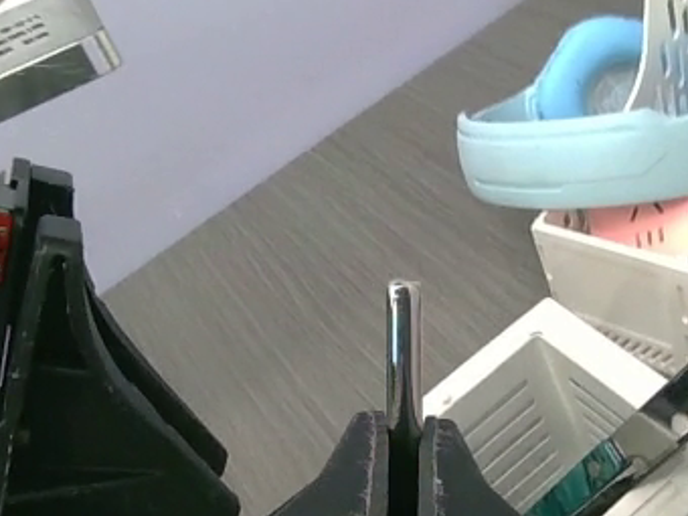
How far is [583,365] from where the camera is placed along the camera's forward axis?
27.4 centimetres

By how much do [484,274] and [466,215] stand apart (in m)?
0.064

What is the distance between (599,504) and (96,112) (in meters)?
0.509

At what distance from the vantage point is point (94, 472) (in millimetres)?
237

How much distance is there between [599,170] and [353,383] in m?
0.206

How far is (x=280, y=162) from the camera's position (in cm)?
72.5

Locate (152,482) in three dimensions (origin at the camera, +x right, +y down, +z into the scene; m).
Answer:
(-0.059, 0.070, 0.248)

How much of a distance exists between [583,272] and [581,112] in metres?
0.138

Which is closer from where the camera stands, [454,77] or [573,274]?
[573,274]

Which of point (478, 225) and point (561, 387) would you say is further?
point (478, 225)

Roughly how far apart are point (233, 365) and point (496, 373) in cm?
29.6

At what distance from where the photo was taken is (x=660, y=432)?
23.8 centimetres

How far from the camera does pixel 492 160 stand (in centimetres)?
41.4

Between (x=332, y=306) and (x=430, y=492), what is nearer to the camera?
(x=430, y=492)

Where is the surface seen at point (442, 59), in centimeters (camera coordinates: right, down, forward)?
(9.0, -17.8, 73.4)

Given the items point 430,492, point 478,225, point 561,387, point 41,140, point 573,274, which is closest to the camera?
point 430,492

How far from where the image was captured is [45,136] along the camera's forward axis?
631mm

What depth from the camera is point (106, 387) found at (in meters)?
0.228

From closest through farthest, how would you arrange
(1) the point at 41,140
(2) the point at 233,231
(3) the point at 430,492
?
1. (3) the point at 430,492
2. (1) the point at 41,140
3. (2) the point at 233,231

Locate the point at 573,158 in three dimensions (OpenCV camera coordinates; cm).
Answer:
(11.0, -4.7, 37.7)

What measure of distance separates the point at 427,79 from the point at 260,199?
0.184 metres

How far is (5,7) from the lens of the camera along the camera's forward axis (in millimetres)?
187

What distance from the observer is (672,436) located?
233 millimetres
